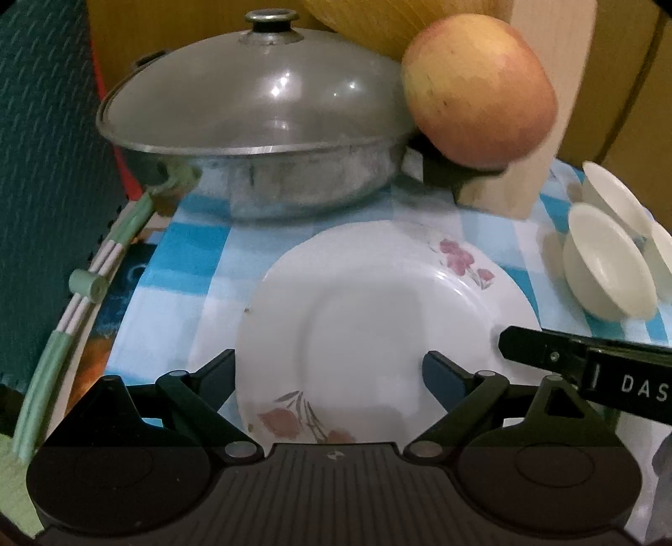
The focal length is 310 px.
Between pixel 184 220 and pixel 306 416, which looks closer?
pixel 306 416

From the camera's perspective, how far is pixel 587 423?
0.056 metres

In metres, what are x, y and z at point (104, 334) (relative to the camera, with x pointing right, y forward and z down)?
(-0.373, 0.403, 0.082)

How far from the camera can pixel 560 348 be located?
0.382ft

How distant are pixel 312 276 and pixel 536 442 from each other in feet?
0.427

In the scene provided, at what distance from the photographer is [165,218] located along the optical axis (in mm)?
596

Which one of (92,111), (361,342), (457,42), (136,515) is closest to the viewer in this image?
(136,515)

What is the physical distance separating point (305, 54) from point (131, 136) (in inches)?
5.25

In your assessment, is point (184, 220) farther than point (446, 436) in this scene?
Yes

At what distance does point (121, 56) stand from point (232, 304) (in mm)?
423

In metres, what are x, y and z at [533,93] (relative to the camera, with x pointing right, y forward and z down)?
(0.081, 0.092, -0.078)

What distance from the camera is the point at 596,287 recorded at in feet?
0.531

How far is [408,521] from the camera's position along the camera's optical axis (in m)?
0.040

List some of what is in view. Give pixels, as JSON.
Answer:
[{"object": "lidded pot", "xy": [261, 139]}]

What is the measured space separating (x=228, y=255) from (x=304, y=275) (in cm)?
6.0

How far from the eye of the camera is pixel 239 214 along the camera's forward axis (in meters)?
0.185

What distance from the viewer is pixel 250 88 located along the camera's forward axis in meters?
0.217

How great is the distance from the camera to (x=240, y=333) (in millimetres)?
140
